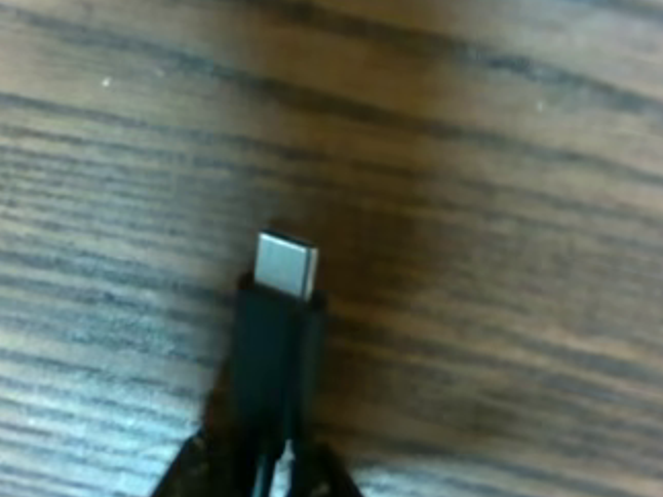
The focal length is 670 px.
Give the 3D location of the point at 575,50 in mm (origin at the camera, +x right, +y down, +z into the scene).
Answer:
(29, -24, 81)

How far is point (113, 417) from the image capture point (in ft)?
0.322

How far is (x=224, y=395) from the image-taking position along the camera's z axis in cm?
9.7

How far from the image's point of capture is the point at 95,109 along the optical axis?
0.083 m

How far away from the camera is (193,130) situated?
84 mm

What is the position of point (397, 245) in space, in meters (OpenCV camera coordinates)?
(0.008, 0.000, 0.089)

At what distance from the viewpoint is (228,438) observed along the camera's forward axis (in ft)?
0.293

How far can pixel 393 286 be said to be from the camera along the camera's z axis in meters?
0.091

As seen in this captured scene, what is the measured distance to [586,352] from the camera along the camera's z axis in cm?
9.4

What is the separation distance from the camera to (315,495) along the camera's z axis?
76 mm

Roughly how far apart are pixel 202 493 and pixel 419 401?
0.119 ft

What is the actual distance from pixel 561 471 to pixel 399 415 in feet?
0.083

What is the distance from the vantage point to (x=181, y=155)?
0.085 m

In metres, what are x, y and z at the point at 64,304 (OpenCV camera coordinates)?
(-0.038, 0.008, 0.092)

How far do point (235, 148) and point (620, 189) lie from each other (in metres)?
0.049

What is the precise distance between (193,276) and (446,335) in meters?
0.036

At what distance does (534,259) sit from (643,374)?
0.023 meters
